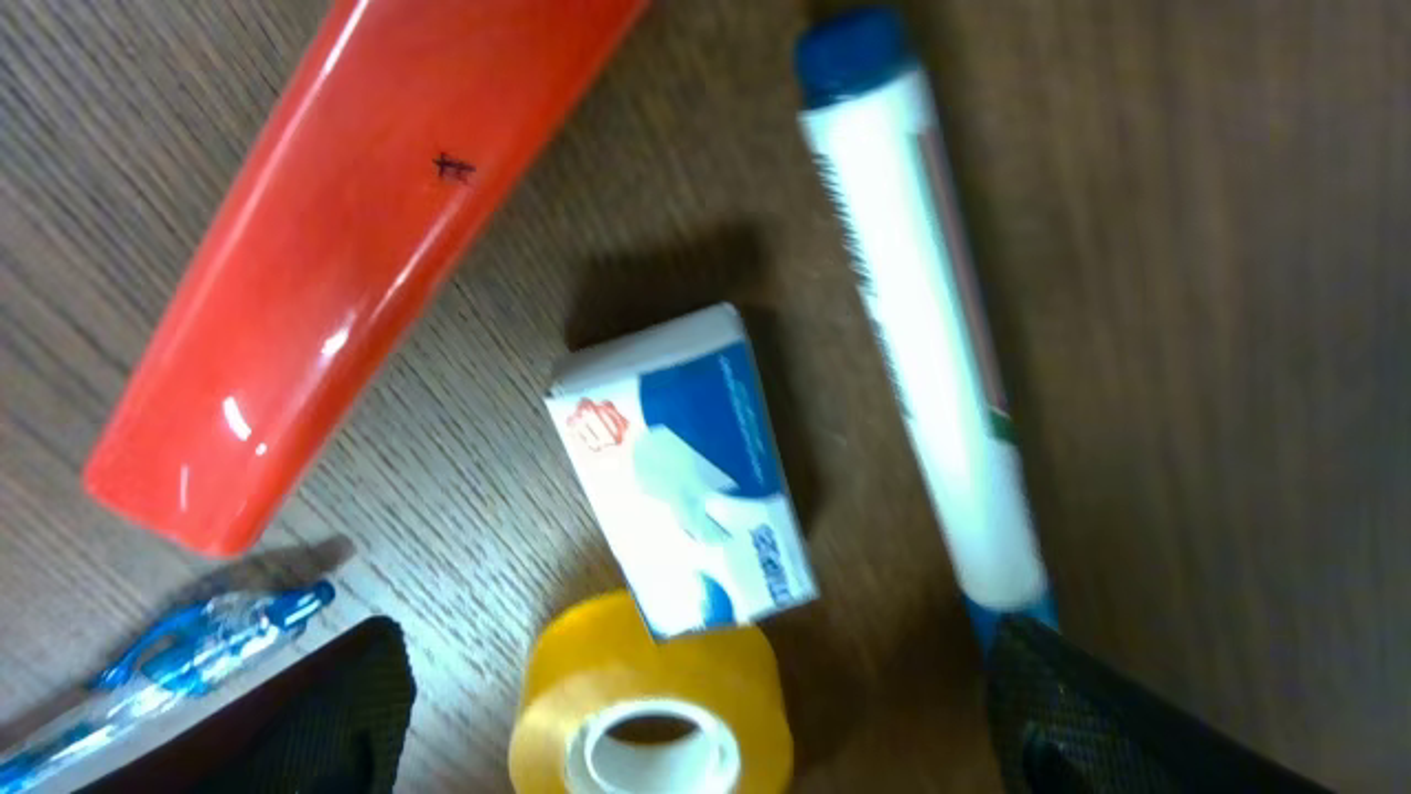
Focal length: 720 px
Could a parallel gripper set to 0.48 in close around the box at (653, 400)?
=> no
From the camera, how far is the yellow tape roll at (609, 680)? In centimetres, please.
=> 12.6 cm
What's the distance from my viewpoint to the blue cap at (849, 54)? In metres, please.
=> 0.088 m
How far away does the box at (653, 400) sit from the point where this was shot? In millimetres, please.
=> 105 mm
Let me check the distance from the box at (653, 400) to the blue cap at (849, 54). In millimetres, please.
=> 53 mm
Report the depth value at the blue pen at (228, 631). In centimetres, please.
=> 12.9 cm
